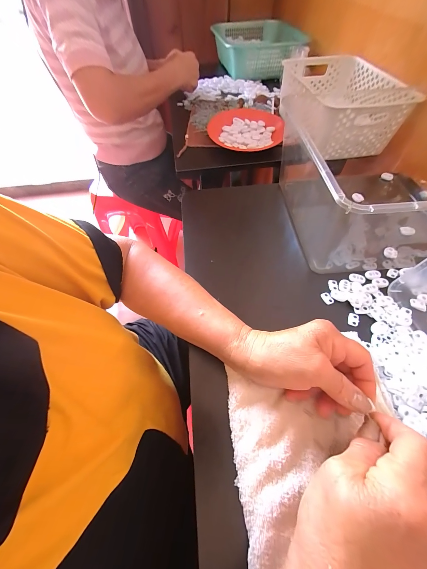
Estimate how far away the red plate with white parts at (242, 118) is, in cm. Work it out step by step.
Edges: (207, 130), (283, 130)
Actual size ≈ 19.5 cm
Size in pixels = 283 - 207 = 76 px
Focal length ≈ 220 px
Distance = focal length · actual size / size in pixels = 220 · 19.5 / 76 = 56.4 cm
